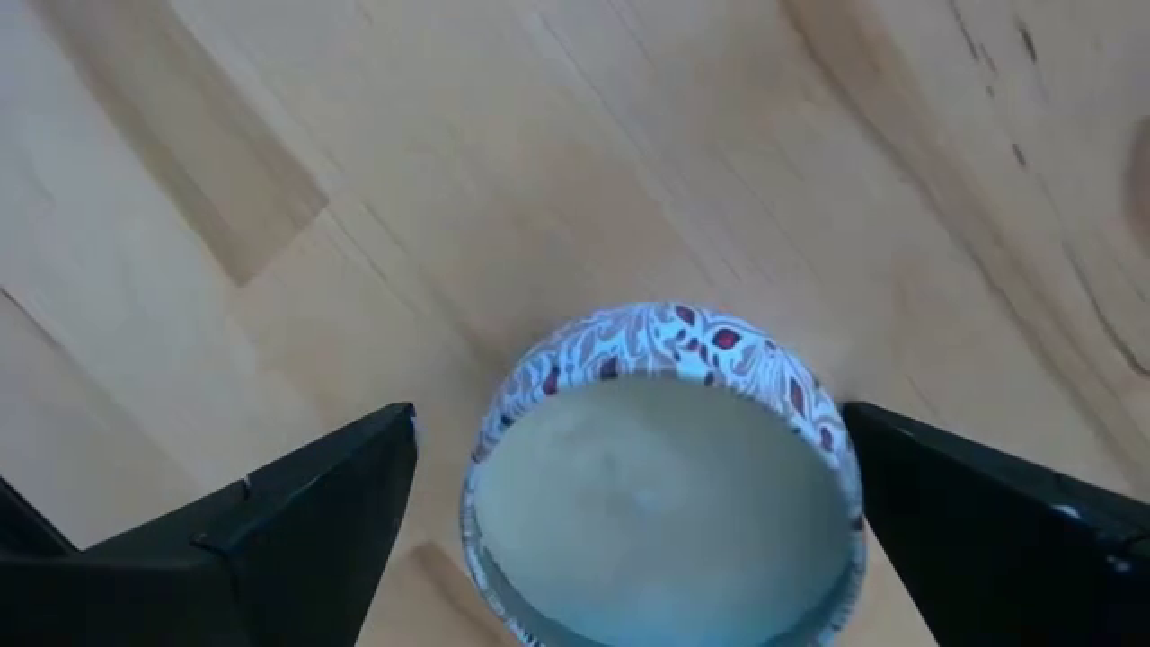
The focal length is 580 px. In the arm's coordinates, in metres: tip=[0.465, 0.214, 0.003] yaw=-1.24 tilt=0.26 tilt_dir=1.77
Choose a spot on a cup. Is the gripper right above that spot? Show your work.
Cup: at (665, 504)
Where the gripper would land: (642, 422)
Offset right in the image ≈ 0.007 m
Offset up in the image ≈ -0.009 m
Image right, in the arm's axes = (cos(yaw), sin(yaw)) = (cos(-1.24), sin(-1.24)) = (0.325, -0.946)
Image up, in the arm's axes = (-sin(yaw), cos(yaw)) = (0.946, 0.325)
Move = offset right · image right + offset up · image up = 0.007 · (0.325, -0.946) + (-0.009) · (0.946, 0.325) = (-0.006, -0.010) m
Goal = tip + move = (0.465, 0.214) + (-0.006, -0.010) = (0.459, 0.204) m
Length of the move = √((-0.006)² + (-0.010)²) = 0.012 m
Lined up (within 0.02 m)? 0.012 < 0.02, so yes
